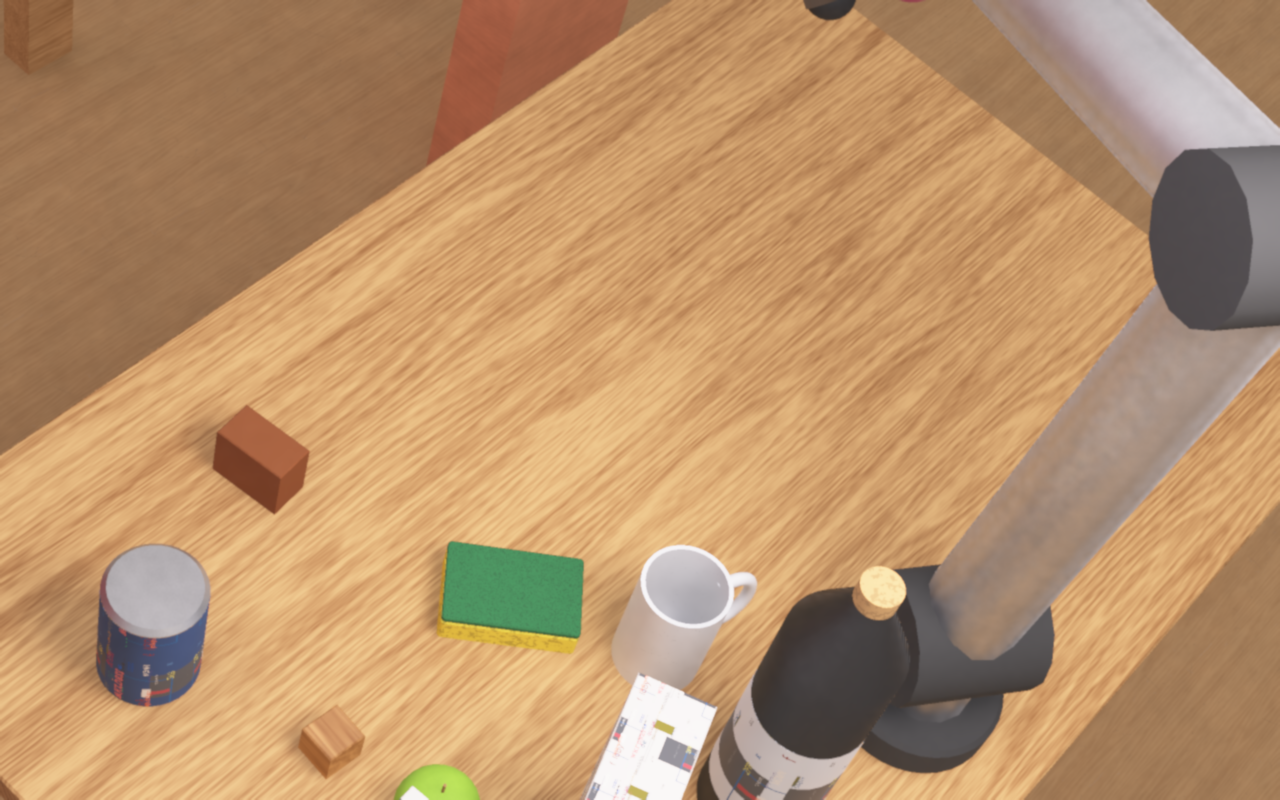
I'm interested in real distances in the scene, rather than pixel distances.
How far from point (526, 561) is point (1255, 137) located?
0.68 metres

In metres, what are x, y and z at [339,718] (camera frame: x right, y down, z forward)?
(-0.213, 0.226, 1.566)

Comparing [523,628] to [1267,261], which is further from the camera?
[523,628]

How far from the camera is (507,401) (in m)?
1.80

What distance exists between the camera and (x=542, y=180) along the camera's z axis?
1942mm

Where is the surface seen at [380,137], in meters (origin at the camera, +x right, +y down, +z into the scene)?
(-0.360, -0.365, 3.071)

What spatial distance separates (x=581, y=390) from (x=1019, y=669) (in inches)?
17.28

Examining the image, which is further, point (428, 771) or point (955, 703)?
point (955, 703)

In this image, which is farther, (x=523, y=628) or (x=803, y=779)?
(x=523, y=628)

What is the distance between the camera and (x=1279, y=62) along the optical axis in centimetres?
359.4

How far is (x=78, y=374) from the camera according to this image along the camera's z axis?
2.74m

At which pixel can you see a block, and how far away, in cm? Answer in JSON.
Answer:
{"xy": [260, 459], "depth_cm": 165.0}

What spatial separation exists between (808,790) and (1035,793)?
48.85 inches

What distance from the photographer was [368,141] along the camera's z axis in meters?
3.06

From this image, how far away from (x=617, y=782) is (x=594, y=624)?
0.31 meters

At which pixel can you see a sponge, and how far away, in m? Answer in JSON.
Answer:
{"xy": [511, 597], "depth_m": 1.657}

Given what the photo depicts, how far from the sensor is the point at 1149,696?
2820mm

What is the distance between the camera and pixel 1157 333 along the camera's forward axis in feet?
4.18

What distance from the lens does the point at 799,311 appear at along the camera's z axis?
1922mm
